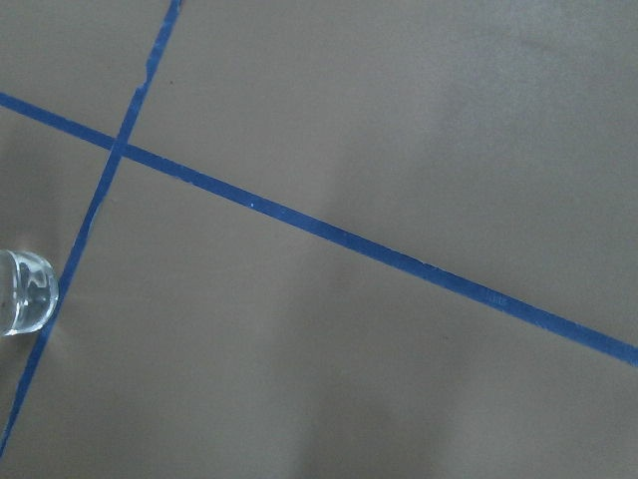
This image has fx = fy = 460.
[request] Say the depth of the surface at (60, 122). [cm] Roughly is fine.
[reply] I'd estimate 35 cm.
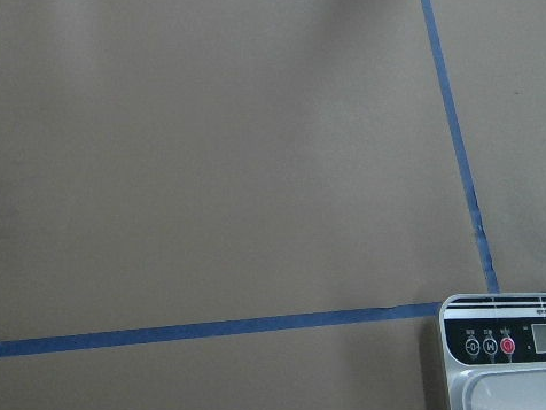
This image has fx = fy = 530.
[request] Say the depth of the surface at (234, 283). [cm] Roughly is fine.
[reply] I'd estimate 40 cm.
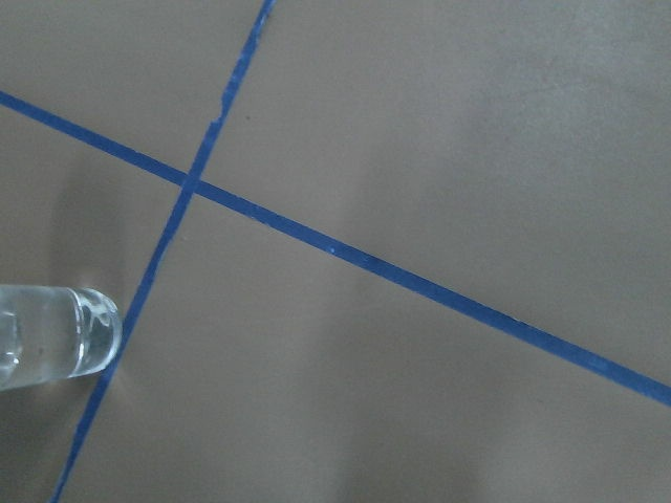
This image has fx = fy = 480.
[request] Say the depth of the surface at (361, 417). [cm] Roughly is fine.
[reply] I'd estimate 30 cm.
